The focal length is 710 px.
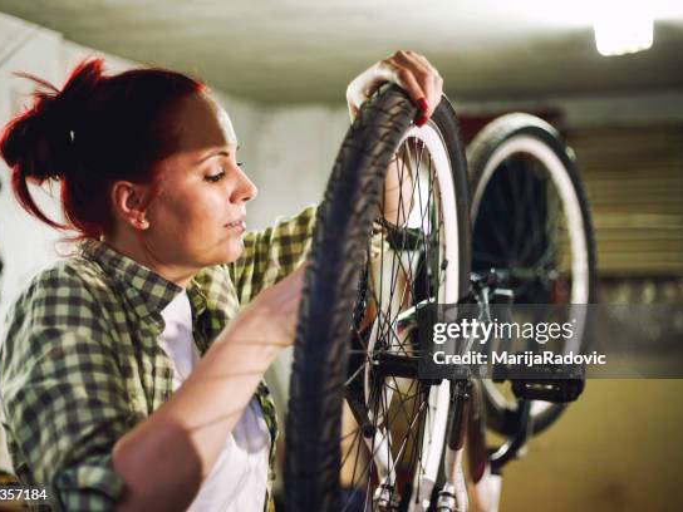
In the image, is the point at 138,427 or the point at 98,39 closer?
the point at 138,427

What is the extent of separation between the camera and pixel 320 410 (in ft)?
2.16

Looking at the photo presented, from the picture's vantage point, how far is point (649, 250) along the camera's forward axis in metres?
4.69

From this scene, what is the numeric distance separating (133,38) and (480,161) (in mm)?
2611

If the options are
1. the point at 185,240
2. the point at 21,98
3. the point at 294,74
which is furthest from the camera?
the point at 294,74

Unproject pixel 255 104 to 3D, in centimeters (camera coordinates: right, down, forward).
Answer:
(-67, -118, 555)

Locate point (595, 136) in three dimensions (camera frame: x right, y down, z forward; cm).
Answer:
(175, -82, 485)

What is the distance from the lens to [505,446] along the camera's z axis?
1.53m

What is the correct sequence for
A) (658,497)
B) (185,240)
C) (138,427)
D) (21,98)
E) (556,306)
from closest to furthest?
(138,427) < (185,240) < (556,306) < (658,497) < (21,98)

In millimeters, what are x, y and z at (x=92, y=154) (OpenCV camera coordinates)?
(-318, -129, 909)

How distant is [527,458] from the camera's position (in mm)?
2316

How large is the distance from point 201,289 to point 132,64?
3.43m

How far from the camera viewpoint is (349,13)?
3023mm

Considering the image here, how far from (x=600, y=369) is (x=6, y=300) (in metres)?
2.90

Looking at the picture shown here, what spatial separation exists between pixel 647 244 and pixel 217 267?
13.8 feet

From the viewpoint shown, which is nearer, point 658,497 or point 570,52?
point 658,497

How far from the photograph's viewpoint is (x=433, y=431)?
3.98 ft

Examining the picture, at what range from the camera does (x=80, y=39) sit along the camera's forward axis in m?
3.61

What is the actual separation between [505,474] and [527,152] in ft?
3.67

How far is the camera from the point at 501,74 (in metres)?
4.33

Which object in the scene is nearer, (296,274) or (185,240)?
(296,274)

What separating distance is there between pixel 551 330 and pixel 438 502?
14.8 inches

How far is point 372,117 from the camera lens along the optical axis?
2.41 ft
